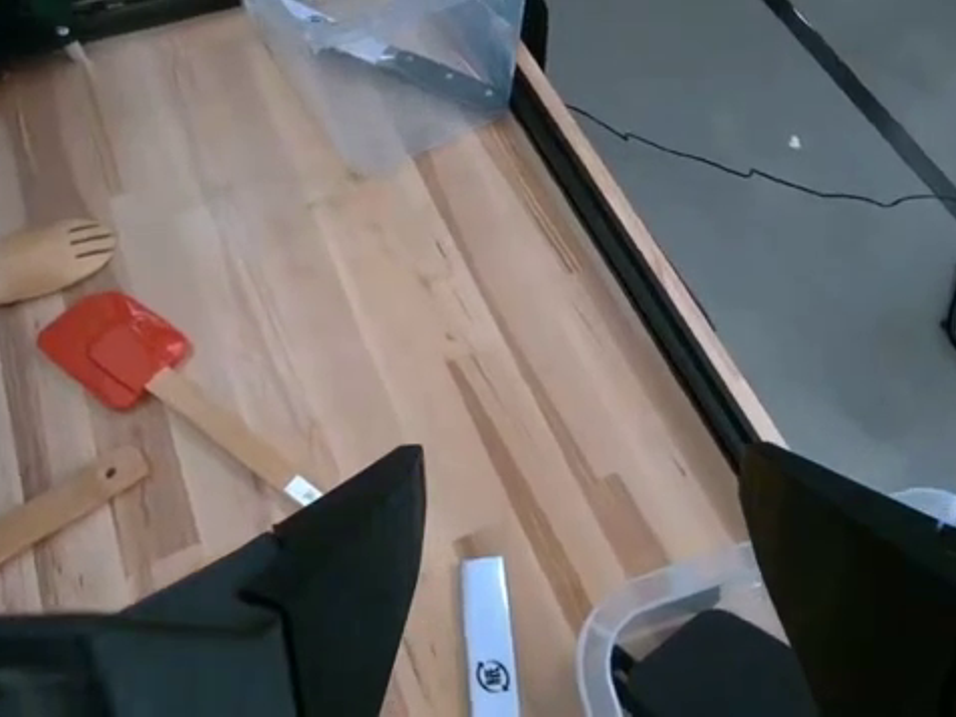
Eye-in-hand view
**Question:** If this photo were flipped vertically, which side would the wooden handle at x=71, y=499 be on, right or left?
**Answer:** Left.

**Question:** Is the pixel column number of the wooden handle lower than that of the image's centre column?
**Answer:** Yes.

